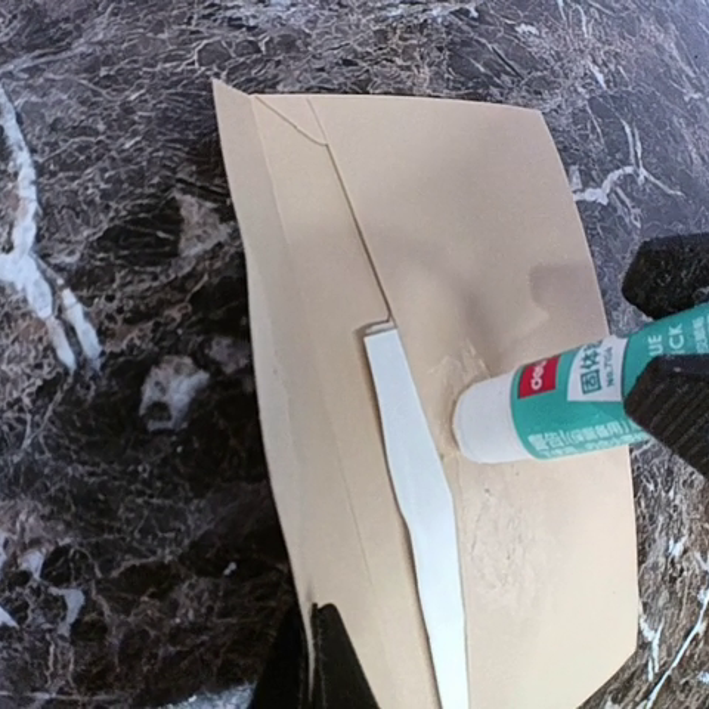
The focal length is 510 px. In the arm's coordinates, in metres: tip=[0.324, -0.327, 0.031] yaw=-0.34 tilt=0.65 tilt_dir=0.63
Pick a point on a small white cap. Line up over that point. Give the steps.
Small white cap: pixel (485, 432)
Where the gripper would land: (283, 599)
Offset right in the image ≈ 0.045 m
Offset up in the image ≈ 0.037 m
Image right, in the arm's axes = (cos(yaw), sin(yaw)) = (cos(-0.34), sin(-0.34)) = (0.943, -0.333)
Image up, in the arm's axes = (-sin(yaw), cos(yaw)) = (0.333, 0.943)
Move = offset right × image right + offset up × image up = 0.045 × (0.943, -0.333) + 0.037 × (0.333, 0.943) = (0.055, 0.020) m
Target = tip + move = (0.324, -0.327) + (0.055, 0.020) = (0.379, -0.307) m
Length of the move = √(0.055² + 0.020²) = 0.059 m
Lined up before moving (within 0.02 m)? 0.059 ≥ 0.02, so no
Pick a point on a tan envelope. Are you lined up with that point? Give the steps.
Tan envelope: pixel (423, 214)
Where the gripper would land: (283, 599)
Offset right in the image ≈ 0.039 m
Offset up in the image ≈ 0.093 m
Image right, in the arm's axes = (cos(yaw), sin(yaw)) = (cos(-0.34), sin(-0.34)) = (0.943, -0.333)
Image up, in the arm's axes = (-sin(yaw), cos(yaw)) = (0.333, 0.943)
Move = offset right × image right + offset up × image up = 0.039 × (0.943, -0.333) + 0.093 × (0.333, 0.943) = (0.068, 0.075) m
Target = tip + move = (0.324, -0.327) + (0.068, 0.075) = (0.392, -0.252) m
Length of the move = √(0.068² + 0.075²) = 0.101 m
Lined up (within 0.02 m)? 0.101 ≥ 0.02, so no
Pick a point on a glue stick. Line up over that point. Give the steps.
Glue stick: pixel (557, 406)
Where the gripper would land: (283, 599)
Offset right in the image ≈ 0.046 m
Offset up in the image ≈ 0.043 m
Image right, in the arm's axes = (cos(yaw), sin(yaw)) = (cos(-0.34), sin(-0.34)) = (0.943, -0.333)
Image up, in the arm's axes = (-sin(yaw), cos(yaw)) = (0.333, 0.943)
Move = offset right × image right + offset up × image up = 0.046 × (0.943, -0.333) + 0.043 × (0.333, 0.943) = (0.058, 0.025) m
Target = tip + move = (0.324, -0.327) + (0.058, 0.025) = (0.382, -0.302) m
Length of the move = √(0.058² + 0.025²) = 0.063 m
Lined up before moving (within 0.02 m)? 0.063 ≥ 0.02, so no
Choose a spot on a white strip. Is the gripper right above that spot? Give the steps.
White strip: pixel (423, 494)
Where the gripper would land: (283, 599)
Offset right in the image ≈ 0.036 m
Offset up in the image ≈ 0.022 m
Image right, in the arm's axes = (cos(yaw), sin(yaw)) = (cos(-0.34), sin(-0.34)) = (0.943, -0.333)
Image up, in the arm's axes = (-sin(yaw), cos(yaw)) = (0.333, 0.943)
Move = offset right × image right + offset up × image up = 0.036 × (0.943, -0.333) + 0.022 × (0.333, 0.943) = (0.041, 0.009) m
Target = tip + move = (0.324, -0.327) + (0.041, 0.009) = (0.365, -0.318) m
Length of the move = √(0.041² + 0.009²) = 0.042 m
Lined up (within 0.02 m)? 0.042 ≥ 0.02, so no
